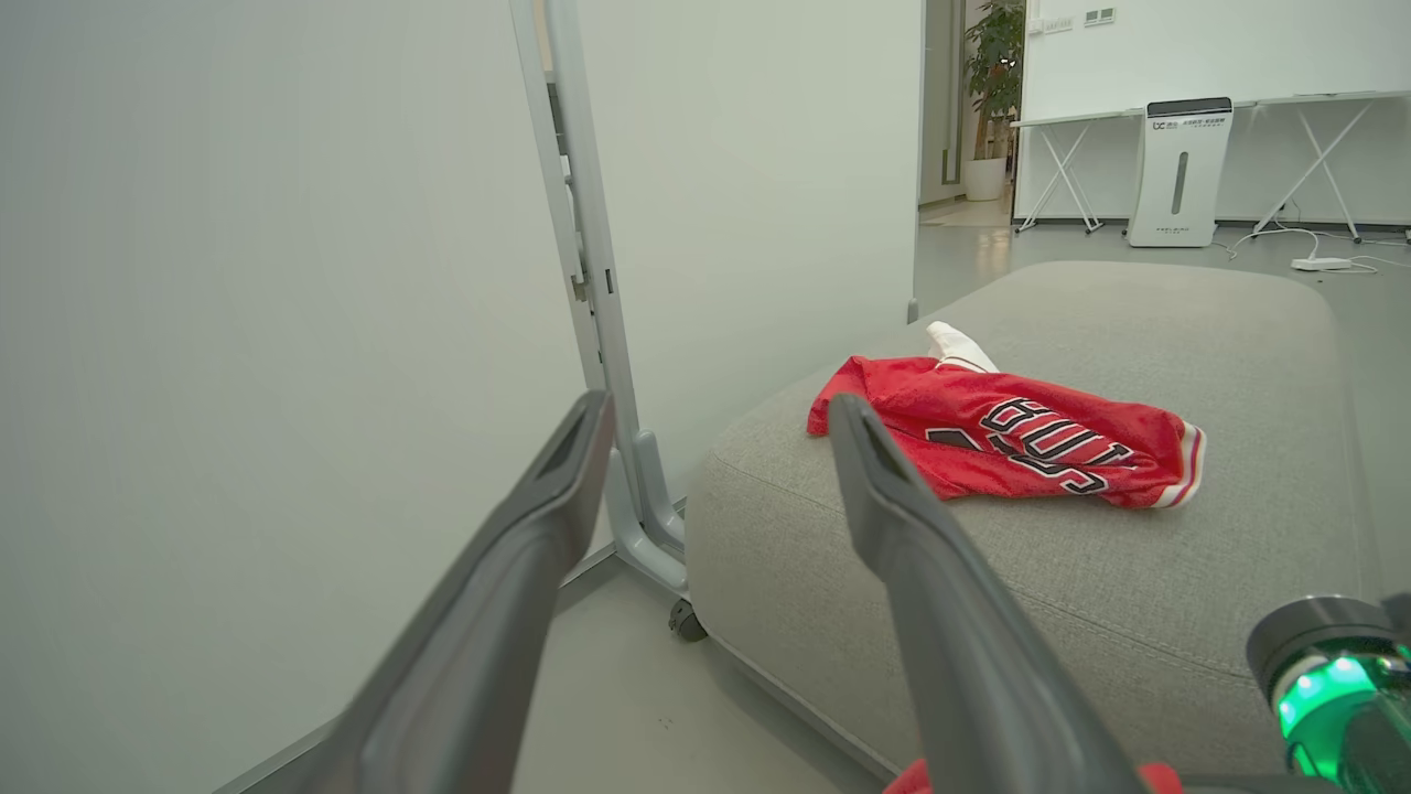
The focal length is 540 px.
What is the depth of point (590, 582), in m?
0.856
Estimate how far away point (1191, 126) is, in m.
2.166
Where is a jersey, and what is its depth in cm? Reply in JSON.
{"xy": [1015, 440], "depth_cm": 40.2}
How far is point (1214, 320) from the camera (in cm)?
67.4
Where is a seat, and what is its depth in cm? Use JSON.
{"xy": [1102, 572], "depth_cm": 34.1}
